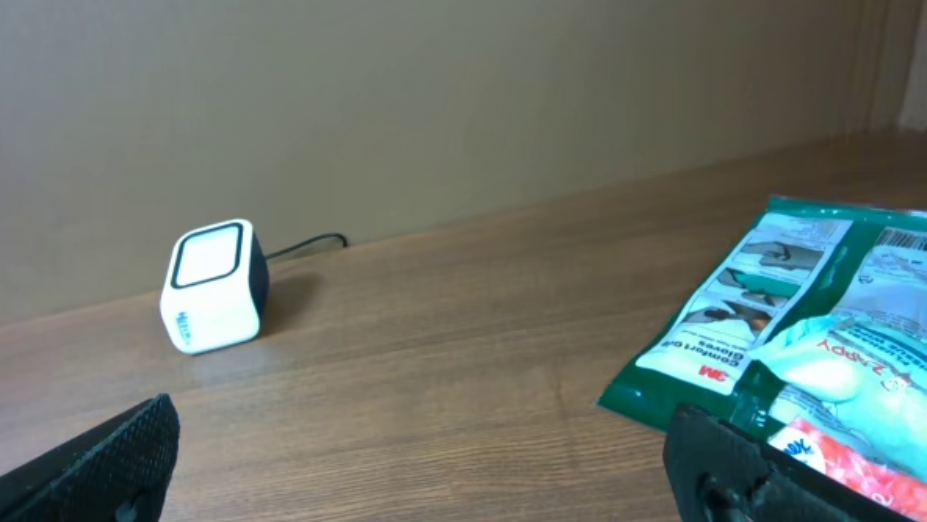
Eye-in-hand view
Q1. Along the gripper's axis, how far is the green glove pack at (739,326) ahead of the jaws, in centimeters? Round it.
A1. 21 cm

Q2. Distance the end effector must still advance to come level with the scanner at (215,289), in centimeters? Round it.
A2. 34 cm

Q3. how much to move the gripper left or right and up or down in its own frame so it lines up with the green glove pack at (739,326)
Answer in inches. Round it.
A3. Right 8 in and down 5 in

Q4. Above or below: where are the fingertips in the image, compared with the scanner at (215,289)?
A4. Below

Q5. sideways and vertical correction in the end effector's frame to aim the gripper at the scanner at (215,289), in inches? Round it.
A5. Left 8 in and down 7 in

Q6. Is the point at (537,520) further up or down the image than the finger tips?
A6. Down

